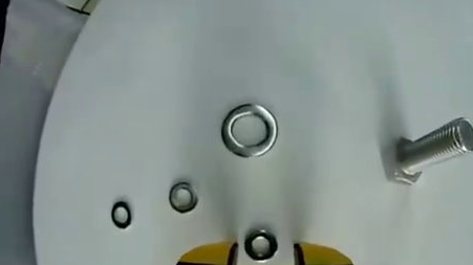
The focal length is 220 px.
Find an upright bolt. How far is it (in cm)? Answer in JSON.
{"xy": [431, 149], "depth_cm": 8.9}
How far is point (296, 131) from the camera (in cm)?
13.9
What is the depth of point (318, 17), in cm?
16.7
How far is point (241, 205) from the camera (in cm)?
12.7
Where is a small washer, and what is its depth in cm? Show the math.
Location: (260, 244)
Endpoints: (244, 245), (277, 245)
Span in pixels = 277 − 244 = 33 px
Real span ≈ 1.9 cm
Depth = focal length × real span / span in pixels = 220 × 1.9 / 33 = 12.7 cm
